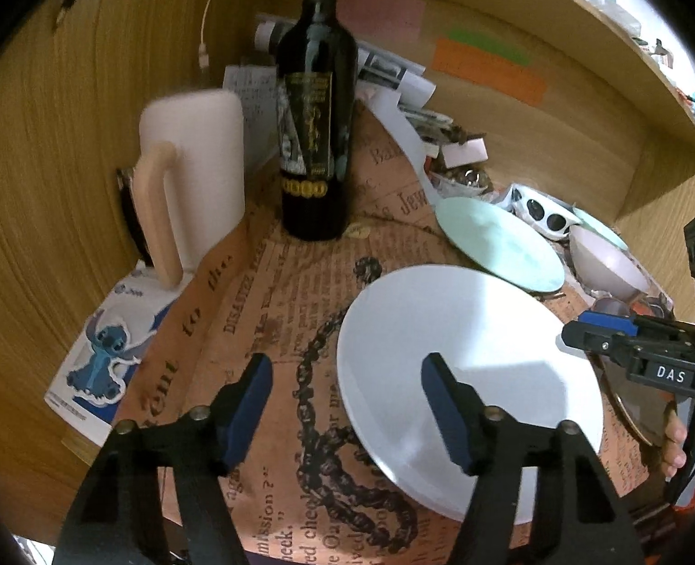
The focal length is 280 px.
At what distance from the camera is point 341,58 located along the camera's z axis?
0.587 feet

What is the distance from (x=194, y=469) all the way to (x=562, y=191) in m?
0.645

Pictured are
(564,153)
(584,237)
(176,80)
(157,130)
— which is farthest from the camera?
(564,153)

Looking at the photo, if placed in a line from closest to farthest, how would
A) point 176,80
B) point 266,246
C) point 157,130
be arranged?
point 157,130
point 176,80
point 266,246

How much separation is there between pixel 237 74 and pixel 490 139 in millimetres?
403

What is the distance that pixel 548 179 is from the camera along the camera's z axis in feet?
1.362

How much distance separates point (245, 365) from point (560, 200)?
597mm

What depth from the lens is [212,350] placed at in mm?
169

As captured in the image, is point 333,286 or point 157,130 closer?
point 157,130

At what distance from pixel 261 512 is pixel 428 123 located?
0.387 metres

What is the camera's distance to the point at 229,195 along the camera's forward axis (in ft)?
0.632

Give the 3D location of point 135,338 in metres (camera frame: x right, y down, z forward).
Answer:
(-0.130, 0.034, 0.133)

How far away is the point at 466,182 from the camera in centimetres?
35.8

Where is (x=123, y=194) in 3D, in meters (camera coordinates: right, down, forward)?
(-0.166, -0.066, 0.150)

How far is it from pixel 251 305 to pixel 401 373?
4.89 inches

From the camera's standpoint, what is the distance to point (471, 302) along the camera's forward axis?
208mm

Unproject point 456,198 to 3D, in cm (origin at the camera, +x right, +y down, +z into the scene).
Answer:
(15.2, -11.7, 35.6)

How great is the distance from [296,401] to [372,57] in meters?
0.332

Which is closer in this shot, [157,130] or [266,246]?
[157,130]

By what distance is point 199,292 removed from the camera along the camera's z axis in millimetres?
177

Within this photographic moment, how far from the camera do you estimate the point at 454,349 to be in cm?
18.1

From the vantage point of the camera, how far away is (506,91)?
1.079 ft

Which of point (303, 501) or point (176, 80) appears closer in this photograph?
point (303, 501)
